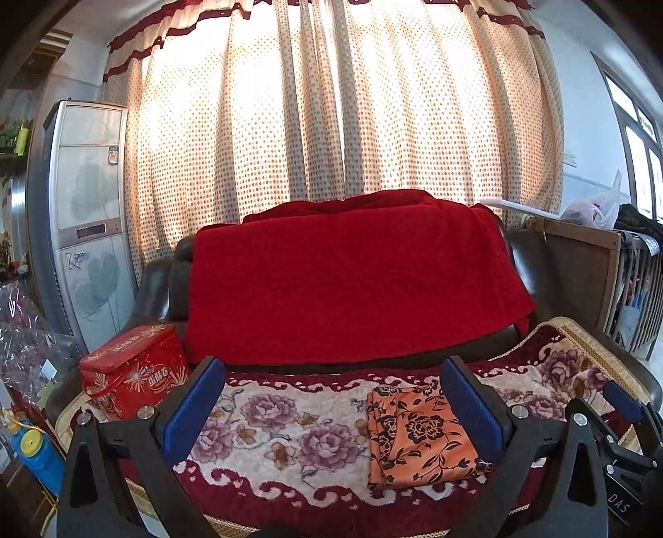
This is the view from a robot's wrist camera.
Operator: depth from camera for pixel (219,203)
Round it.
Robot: 109 cm.
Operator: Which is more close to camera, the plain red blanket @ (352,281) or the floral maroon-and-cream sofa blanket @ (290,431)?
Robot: The floral maroon-and-cream sofa blanket.
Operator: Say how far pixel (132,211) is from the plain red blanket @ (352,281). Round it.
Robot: 127 cm.
